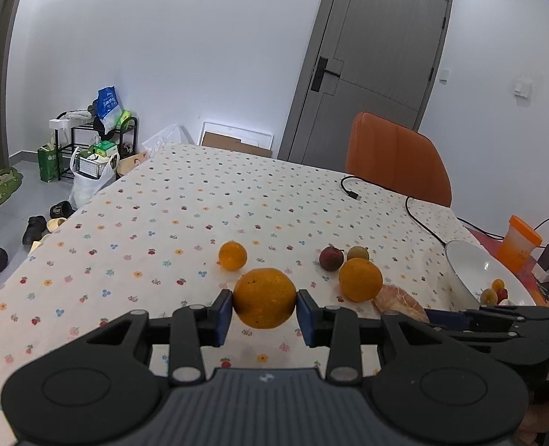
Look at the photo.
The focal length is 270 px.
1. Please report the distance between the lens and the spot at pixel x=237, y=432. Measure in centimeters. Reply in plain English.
The spot at pixel x=237, y=432 sits 3.9 centimeters from the camera.
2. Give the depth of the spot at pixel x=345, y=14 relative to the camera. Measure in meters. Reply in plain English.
The depth of the spot at pixel x=345, y=14 is 1.273 meters.
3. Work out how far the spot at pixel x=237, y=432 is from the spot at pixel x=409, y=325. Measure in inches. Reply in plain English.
The Euclidean distance from the spot at pixel x=237, y=432 to the spot at pixel x=409, y=325 measures 2.8 inches.
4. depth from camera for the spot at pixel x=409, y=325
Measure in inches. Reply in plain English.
The spot at pixel x=409, y=325 has a depth from the camera of 3.3 inches.
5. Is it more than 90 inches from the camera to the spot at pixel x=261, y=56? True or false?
False.
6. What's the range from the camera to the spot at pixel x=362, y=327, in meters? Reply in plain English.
In camera coordinates, the spot at pixel x=362, y=327 has a depth of 0.093 meters.
